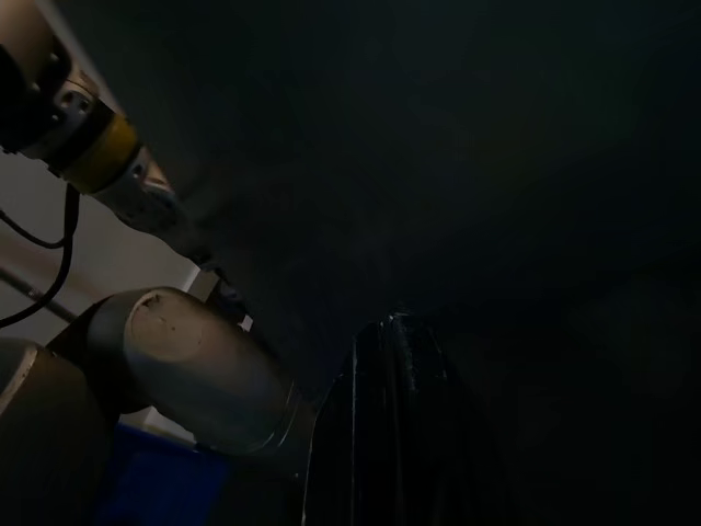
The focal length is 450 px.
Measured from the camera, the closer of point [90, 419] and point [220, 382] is point [90, 419].
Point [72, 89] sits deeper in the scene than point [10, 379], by 3.4 cm.
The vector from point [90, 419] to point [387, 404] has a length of 23.9 cm.
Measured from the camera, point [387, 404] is 7.5 cm away.
